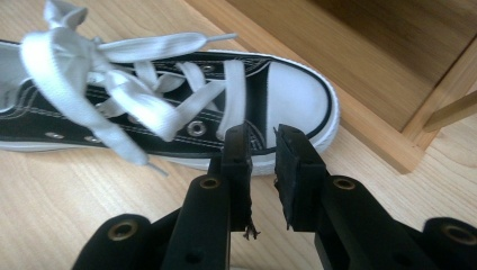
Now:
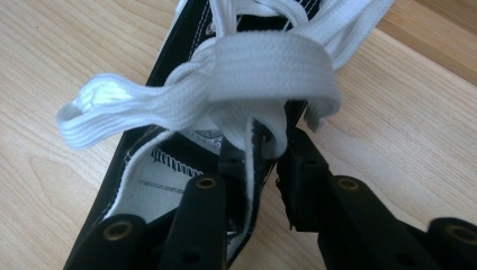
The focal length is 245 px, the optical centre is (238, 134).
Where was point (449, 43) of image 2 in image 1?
[360, 84]
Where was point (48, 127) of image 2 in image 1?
hidden
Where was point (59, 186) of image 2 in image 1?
[40, 159]
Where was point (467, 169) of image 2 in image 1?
[371, 182]
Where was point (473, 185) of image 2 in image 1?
[375, 195]
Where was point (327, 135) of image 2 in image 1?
hidden
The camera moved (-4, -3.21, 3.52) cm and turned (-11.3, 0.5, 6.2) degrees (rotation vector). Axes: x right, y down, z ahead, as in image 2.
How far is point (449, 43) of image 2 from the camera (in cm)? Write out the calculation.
Match in image 1: (360, 84)
Lens distortion: small
With the camera's turn undone = (360, 84) rotated by (11.3, -0.5, -6.2) degrees = (356, 17)
Disparity in x = 356 − 449 = -93 px
Pixels from centre = 356 − 238 = 118 px
Depth = (focal length × move right − pixels from centre × move ahead) ÷ disparity = (245 × (-4) − 118 × 3.52) ÷ (-93) = (-980 − 415.36) ÷ (-93) = -1395.36 ÷ (-93) = 15.0 cm
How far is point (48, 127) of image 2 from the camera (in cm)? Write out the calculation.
Match in image 1: hidden, so can't triangulate
Depth ≈ 14.9 cm
